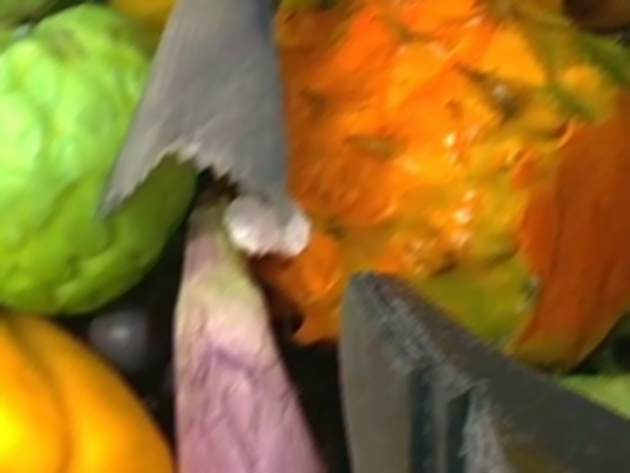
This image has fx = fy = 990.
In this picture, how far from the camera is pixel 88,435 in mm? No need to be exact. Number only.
204
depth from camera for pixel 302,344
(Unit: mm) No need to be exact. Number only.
236
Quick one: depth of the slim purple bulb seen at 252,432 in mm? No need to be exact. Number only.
212
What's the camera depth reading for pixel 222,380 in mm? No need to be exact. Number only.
216
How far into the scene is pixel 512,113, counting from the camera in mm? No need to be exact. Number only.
196
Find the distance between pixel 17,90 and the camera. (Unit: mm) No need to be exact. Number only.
198
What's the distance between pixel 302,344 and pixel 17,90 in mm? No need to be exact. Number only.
89
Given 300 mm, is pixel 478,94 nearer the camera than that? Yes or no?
Yes.
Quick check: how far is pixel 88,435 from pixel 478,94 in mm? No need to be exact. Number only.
105
